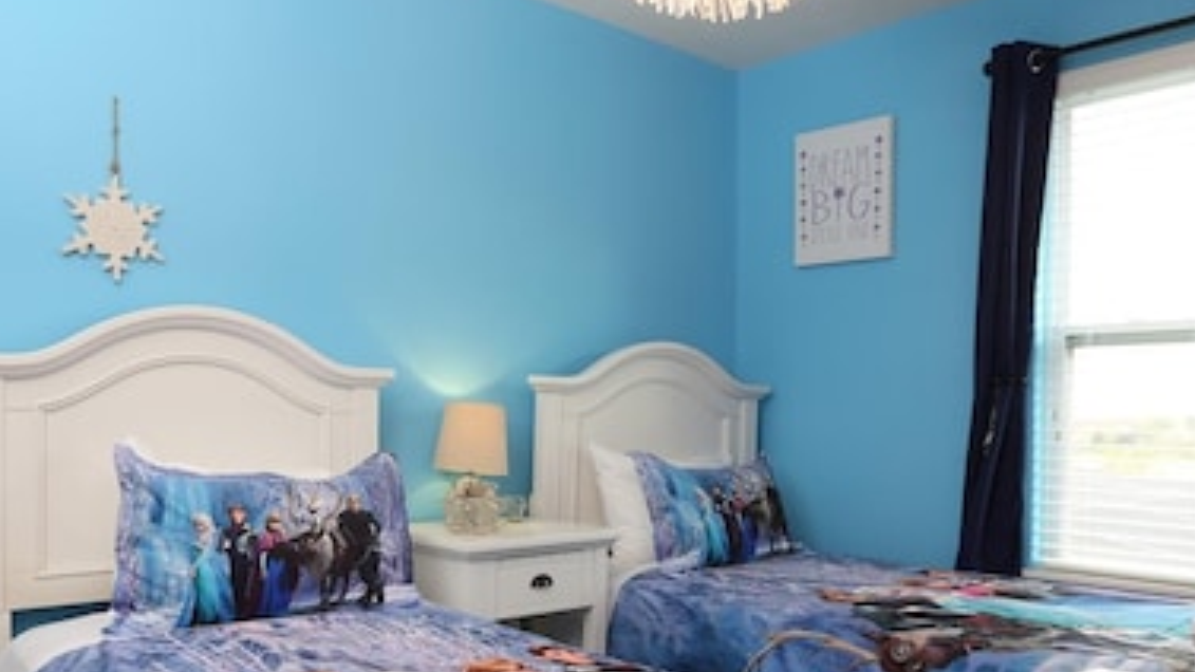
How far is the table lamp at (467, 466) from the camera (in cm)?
313.3
